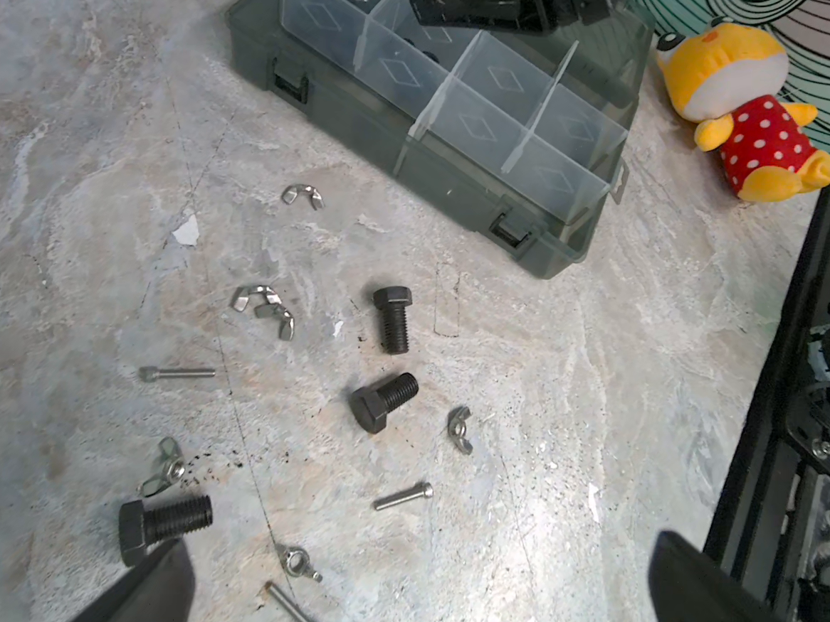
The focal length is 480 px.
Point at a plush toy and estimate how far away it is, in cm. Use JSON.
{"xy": [725, 70], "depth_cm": 46.7}
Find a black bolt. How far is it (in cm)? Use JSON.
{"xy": [146, 526], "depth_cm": 23.2}
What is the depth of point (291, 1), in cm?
35.5
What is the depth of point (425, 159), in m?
0.343
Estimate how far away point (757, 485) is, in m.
0.375
